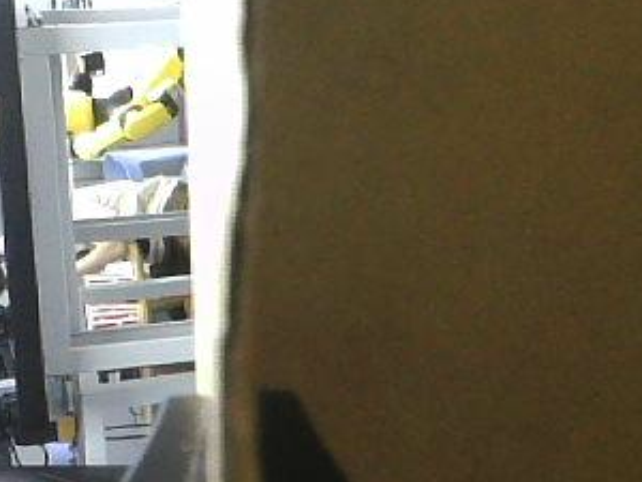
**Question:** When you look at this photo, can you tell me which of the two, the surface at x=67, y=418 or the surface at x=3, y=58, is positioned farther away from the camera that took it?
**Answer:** the surface at x=67, y=418

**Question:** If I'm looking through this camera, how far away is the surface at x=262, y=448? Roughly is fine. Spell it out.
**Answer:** ten centimetres

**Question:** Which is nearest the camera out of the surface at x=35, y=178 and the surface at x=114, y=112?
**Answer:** the surface at x=35, y=178

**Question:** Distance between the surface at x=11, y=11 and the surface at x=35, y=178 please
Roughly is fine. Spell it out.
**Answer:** twenty-nine centimetres

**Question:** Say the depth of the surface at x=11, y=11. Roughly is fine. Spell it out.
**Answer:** one hundred seventy-five centimetres

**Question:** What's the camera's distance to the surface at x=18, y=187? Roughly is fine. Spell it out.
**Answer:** one hundred eighty-two centimetres

